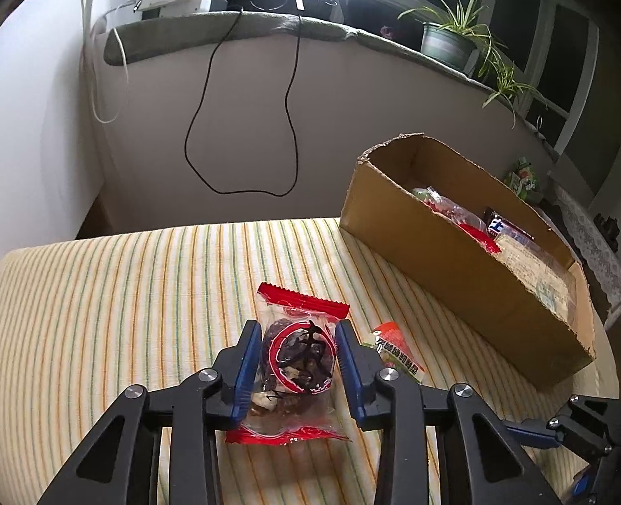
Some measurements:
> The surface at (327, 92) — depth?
About 15.6 in.
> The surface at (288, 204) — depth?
About 22.1 in.
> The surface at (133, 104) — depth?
About 11.6 in.
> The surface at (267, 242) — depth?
About 7.0 in.
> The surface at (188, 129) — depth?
About 14.3 in.
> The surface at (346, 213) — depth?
About 7.6 in.
